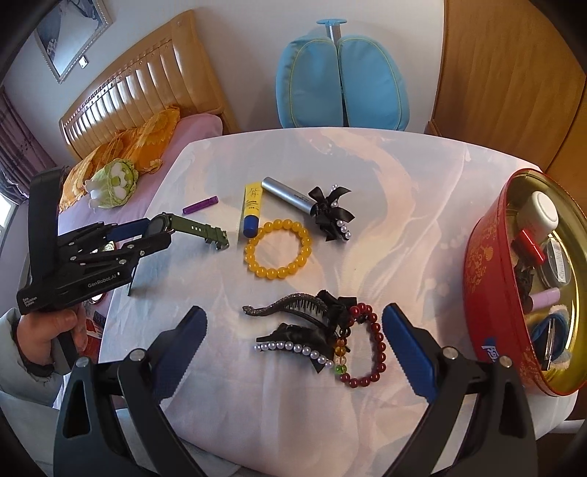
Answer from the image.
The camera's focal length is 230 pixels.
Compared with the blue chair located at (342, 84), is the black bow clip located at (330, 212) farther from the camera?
No

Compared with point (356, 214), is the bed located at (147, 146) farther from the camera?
Yes

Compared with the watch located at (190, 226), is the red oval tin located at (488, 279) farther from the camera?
No

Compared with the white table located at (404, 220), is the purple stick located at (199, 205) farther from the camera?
Yes

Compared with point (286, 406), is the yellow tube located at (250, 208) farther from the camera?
Yes

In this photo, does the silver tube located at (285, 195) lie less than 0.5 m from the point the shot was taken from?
Yes

